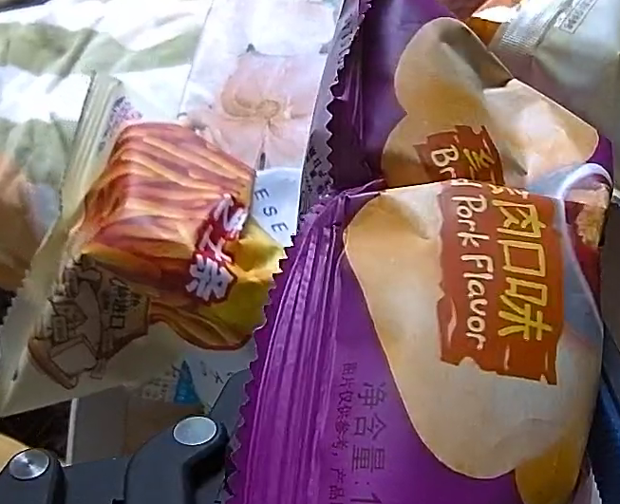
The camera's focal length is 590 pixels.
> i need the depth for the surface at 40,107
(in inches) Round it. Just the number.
24
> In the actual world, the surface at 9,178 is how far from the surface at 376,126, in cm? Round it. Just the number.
61
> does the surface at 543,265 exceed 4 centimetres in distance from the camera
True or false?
True.
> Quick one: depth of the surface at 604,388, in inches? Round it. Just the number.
3
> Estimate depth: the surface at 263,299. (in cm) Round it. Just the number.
15
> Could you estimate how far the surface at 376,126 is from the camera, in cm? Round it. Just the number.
10
